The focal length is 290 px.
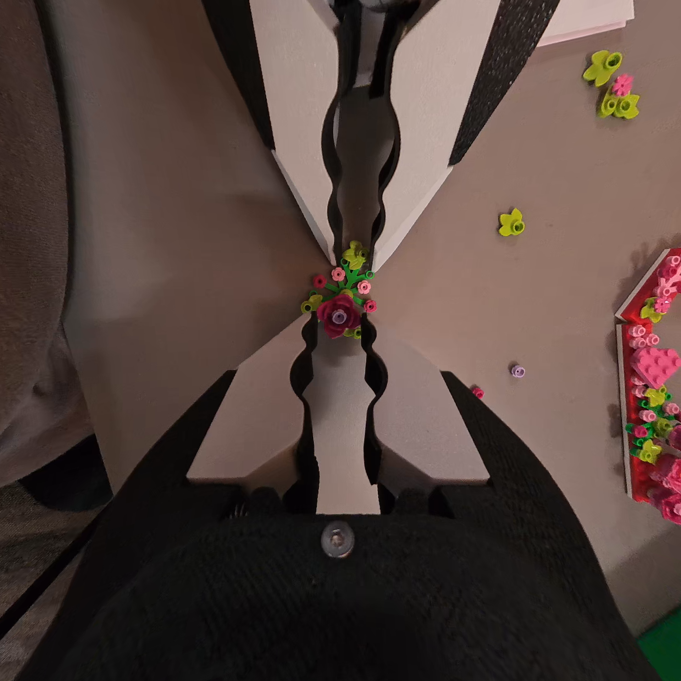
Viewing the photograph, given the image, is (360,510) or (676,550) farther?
(676,550)

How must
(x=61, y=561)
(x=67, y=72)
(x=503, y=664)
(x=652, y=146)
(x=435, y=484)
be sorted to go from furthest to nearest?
1. (x=61, y=561)
2. (x=652, y=146)
3. (x=67, y=72)
4. (x=435, y=484)
5. (x=503, y=664)

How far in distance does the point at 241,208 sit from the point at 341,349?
97 mm

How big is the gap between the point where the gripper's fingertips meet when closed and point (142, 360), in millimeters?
118

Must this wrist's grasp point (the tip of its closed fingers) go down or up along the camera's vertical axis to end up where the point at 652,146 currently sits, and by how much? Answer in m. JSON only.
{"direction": "up", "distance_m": 0.098}

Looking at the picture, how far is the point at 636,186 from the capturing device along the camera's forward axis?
0.168 meters

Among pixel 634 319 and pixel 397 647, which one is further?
pixel 634 319

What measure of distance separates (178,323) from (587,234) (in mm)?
247

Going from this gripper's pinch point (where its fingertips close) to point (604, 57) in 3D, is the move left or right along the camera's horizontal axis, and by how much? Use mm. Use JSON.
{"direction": "right", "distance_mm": 139}

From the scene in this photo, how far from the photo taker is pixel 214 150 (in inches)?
5.88

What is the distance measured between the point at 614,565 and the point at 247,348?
318 mm

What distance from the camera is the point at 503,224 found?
0.539ft

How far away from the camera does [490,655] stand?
0.038 meters

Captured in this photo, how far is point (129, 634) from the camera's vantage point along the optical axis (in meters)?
0.040

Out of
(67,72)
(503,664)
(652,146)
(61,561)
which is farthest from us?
(61,561)

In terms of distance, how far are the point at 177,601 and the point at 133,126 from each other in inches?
7.72

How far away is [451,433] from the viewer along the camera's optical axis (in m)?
0.074

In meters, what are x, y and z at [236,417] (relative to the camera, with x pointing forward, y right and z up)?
(0.079, -0.029, -0.021)

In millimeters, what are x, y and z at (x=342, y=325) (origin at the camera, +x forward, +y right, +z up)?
(149, 1, 8)

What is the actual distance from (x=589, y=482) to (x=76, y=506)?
0.433 m

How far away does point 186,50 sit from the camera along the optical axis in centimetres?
14.0

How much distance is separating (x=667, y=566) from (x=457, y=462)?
1.027 ft

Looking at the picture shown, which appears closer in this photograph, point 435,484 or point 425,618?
point 425,618

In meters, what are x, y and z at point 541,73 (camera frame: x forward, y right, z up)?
(0.154, 0.108, 0.143)

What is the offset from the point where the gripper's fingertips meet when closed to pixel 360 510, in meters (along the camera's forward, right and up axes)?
(0.042, 0.014, -0.130)

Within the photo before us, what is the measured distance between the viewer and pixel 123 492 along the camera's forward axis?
0.061 metres

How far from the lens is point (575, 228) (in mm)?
170
